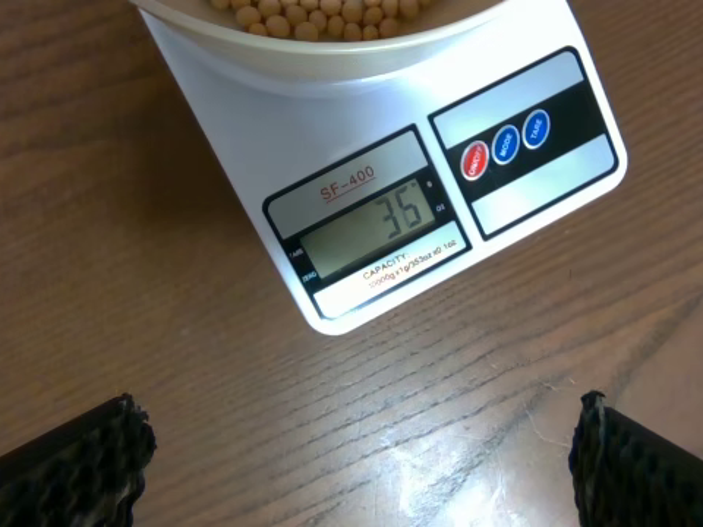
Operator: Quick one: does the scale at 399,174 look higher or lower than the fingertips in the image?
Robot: In the image, the scale at 399,174 appears higher than the fingertips.
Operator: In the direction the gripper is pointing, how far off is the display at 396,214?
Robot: 10.9 cm or so.
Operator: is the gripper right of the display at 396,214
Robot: No.
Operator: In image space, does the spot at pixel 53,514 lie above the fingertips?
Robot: No.
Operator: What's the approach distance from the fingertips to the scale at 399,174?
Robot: The scale at 399,174 is 11.5 cm ahead.
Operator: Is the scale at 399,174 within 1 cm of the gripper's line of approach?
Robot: No.
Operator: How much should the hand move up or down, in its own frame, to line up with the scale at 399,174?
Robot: It's 2.1 cm up.
